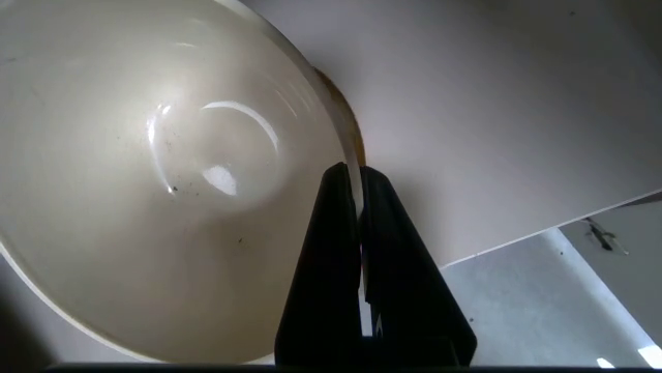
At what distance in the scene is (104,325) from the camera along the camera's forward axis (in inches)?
5.71

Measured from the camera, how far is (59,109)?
0.459 ft

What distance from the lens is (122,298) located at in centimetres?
15.3

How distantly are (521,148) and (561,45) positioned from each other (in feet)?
0.17

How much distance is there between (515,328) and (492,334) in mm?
31

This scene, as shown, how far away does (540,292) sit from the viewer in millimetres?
471

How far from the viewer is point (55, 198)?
14.5cm

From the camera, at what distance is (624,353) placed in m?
0.43

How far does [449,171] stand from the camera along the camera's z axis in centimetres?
16.4

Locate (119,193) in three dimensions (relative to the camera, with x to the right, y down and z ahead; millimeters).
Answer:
(-101, 4, 162)

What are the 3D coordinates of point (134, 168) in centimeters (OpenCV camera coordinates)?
(-9.6, -0.8, 16.6)

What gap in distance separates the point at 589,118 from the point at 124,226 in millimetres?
215

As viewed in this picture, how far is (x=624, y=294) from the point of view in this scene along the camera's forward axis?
12.71 inches

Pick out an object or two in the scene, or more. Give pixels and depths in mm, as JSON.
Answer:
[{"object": "bowl", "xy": [155, 177], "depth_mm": 170}]
